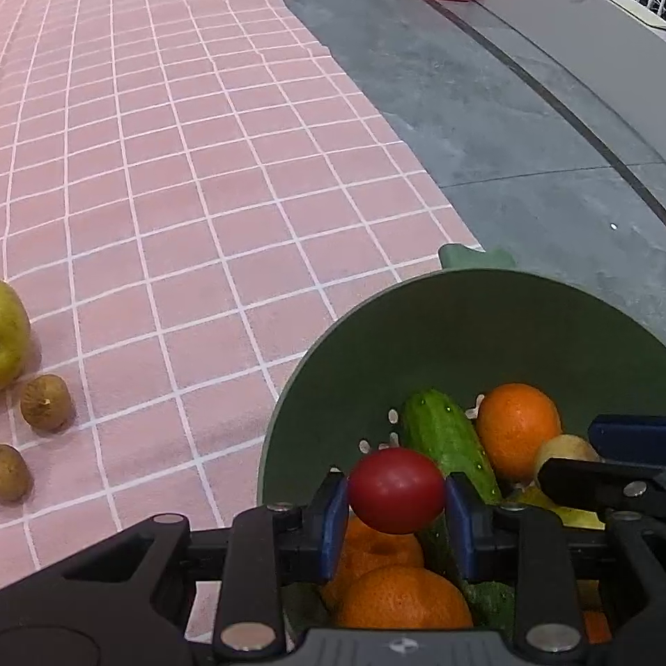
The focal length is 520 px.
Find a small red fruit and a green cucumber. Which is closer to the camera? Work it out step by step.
Small red fruit: pixel (398, 489), depth ≈ 14.6 cm
Green cucumber: pixel (436, 426), depth ≈ 21.7 cm
Compare the depths: 14.6 < 21.7
Closer: small red fruit
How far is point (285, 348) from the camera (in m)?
0.270
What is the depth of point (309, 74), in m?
0.418
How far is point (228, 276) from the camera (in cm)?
28.7
